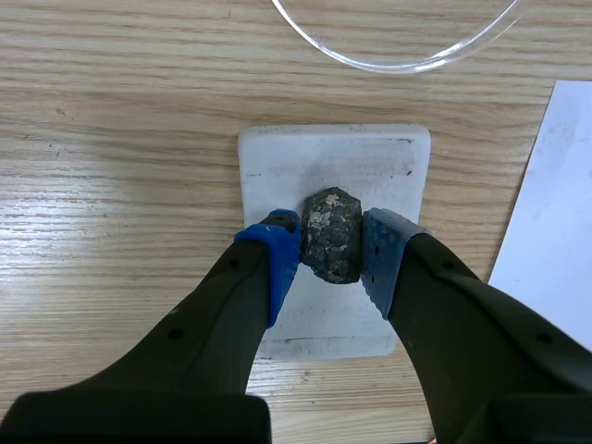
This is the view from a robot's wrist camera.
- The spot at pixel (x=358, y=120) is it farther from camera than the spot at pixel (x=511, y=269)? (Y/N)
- N
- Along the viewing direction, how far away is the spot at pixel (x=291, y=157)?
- 114 mm
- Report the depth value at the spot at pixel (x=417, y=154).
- 116 mm
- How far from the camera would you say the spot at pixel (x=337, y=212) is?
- 129 mm
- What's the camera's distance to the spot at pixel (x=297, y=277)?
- 136 mm
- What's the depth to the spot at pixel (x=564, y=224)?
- 147 mm
